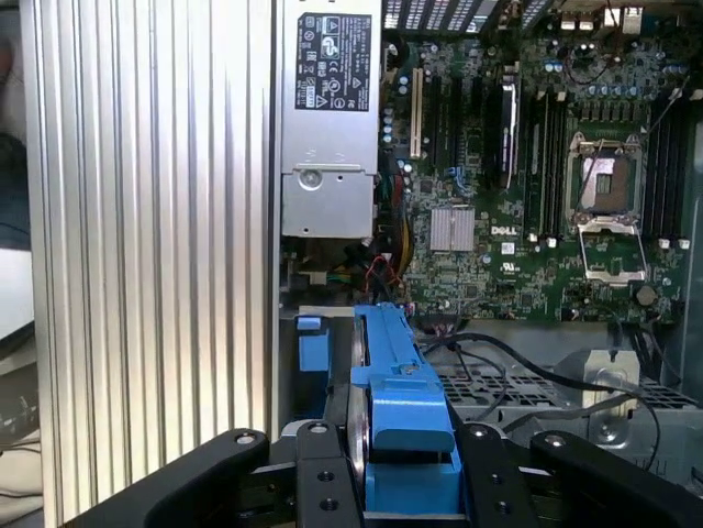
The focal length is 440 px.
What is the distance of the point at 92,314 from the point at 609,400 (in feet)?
1.72

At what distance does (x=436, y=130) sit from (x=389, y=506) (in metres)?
0.41

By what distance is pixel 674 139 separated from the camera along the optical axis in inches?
17.46

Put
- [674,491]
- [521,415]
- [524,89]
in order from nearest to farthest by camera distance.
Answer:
[674,491], [521,415], [524,89]

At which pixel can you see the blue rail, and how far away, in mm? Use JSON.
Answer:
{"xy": [397, 406], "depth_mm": 97}

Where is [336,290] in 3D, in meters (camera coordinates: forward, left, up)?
(0.375, 0.012, -0.018)

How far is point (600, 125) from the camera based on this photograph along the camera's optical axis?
17.38 inches

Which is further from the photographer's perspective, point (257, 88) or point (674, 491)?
point (257, 88)

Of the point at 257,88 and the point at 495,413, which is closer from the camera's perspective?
the point at 495,413

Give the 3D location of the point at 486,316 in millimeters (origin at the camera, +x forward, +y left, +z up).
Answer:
(460, -143, -49)

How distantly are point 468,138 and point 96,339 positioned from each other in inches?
18.25

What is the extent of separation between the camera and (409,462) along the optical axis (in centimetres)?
9.6

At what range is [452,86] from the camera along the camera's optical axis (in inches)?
17.34

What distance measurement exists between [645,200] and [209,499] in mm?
505

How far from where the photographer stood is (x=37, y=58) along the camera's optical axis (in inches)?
18.16

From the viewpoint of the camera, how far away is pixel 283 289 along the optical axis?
32.5cm

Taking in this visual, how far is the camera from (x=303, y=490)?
0.262 ft

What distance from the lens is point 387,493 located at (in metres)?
0.10
